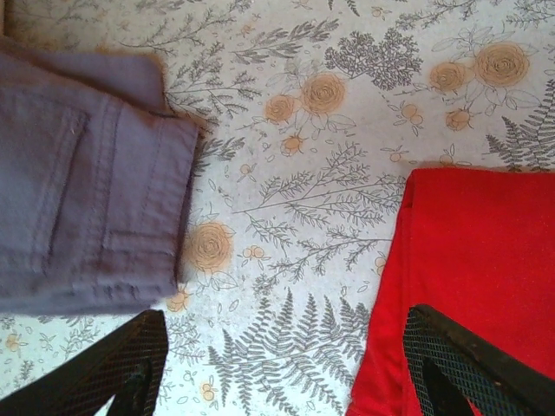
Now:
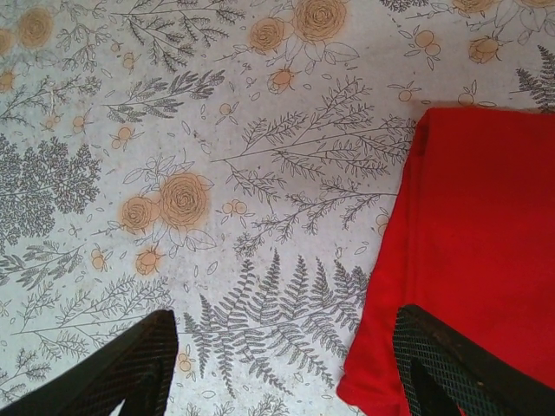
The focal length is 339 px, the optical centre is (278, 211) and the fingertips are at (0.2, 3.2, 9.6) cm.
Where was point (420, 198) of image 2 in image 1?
[410, 243]
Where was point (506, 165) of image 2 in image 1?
[481, 215]
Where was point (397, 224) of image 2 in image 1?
[393, 265]
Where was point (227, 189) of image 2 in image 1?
[247, 236]
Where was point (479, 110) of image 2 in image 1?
[457, 168]
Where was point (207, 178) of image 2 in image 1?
[230, 227]
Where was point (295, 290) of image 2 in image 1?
[306, 325]
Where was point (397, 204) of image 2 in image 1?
[392, 248]
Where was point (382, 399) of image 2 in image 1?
out of view
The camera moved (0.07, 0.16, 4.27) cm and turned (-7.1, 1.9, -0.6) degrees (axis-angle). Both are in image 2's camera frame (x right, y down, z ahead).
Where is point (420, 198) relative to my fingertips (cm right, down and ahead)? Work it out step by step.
In image 1: (410, 243)
Lens distortion: small
Corrected for the turn = (410, 243) rotated by (7.1, -1.9, 0.6) degrees = (397, 202)
Shift in x = 397 - 420 = -23 px
Pixels from centre = 397 - 278 = 119 px
Depth = (focal length · move right - pixels from centre · move ahead) / shift = (339 · 0.07 - 119 · 4.27) / (-23) = (23.73 - 508.13) / (-23) = -484.4 / (-23) = 21.1 cm
Right of the camera = (x - centre x) · depth / focal length = (420 - 278) · 21.1 / 339 = 8.8 cm
Down from the camera = (y - centre y) · depth / focal length = (198 - 211) · 21.1 / 339 = -0.8 cm
Offset = (right, down, depth) - fingertips = (8.8, -0.8, 21.1) - (0.2, 3.2, 9.6) = (8.6, -4.0, 11.5) cm
Is that point where the fingertips would close? no
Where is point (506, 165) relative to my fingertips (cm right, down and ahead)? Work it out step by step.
In image 1: (481, 215)
Lens distortion: small
Corrected for the turn = (481, 215) rotated by (7.1, -1.9, 0.6) degrees = (467, 175)
Shift in x = 467 - 506 = -39 px
Pixels from centre = 467 - 278 = 189 px
Depth = (focal length · move right - pixels from centre · move ahead) / shift = (339 · 0.07 - 189 · 4.27) / (-39) = (23.73 - 807.03) / (-39) = -783.3 / (-39) = 20.1 cm
Right of the camera ≈ 13.7 cm
Down from the camera ≈ -2.7 cm
Offset = (right, down, depth) - fingertips = (13.7, -2.7, 20.1) - (0.2, 3.2, 9.6) = (13.5, -5.9, 10.5) cm
Is that point where the fingertips would close? no
